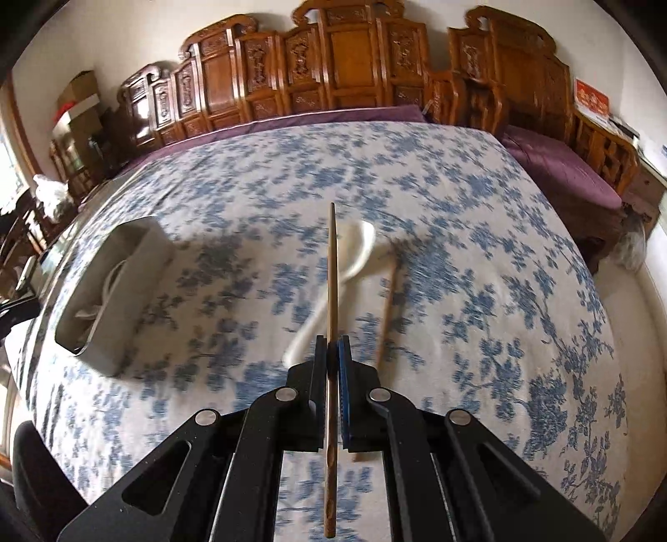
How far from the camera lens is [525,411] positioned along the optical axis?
0.136 meters

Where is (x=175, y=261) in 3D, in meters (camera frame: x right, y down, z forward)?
(-0.205, -0.026, 0.291)

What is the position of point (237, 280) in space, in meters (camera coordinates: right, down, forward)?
(-0.098, -0.001, 0.255)

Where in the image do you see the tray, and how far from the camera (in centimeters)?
(120, 300), 20.7 centimeters

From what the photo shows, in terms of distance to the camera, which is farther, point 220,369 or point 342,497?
point 220,369

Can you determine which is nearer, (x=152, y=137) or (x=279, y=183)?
(x=279, y=183)

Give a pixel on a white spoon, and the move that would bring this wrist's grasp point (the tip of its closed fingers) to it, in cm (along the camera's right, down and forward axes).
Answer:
(354,249), offset (2.0, -6.7, 12.1)

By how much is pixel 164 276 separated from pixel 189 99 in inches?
56.67

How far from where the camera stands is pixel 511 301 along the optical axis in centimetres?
19.7

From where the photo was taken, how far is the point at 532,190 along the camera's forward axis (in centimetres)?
30.4

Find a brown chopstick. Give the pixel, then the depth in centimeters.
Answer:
(332,271), 15.2 centimeters

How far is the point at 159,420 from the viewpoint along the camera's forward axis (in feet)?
0.540

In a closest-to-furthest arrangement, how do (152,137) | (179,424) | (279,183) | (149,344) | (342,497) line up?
(342,497)
(179,424)
(149,344)
(279,183)
(152,137)

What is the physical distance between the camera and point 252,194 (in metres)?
0.361

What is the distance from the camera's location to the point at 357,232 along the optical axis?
10.14 inches

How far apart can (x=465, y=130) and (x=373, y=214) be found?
0.424 metres

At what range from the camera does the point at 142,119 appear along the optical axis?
112.5 centimetres

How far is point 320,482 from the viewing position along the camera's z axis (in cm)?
13.3

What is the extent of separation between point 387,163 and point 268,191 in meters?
0.191

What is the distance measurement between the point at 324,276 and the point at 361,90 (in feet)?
3.670
